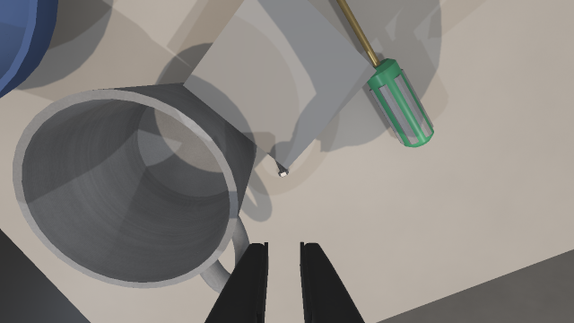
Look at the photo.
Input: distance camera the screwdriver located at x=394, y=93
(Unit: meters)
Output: roughly 0.150 meters
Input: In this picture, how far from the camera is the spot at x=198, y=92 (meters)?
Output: roughly 0.111 meters
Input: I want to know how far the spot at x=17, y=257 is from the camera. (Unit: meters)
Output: roughly 0.201 meters
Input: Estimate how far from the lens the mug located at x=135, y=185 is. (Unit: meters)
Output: roughly 0.158 meters
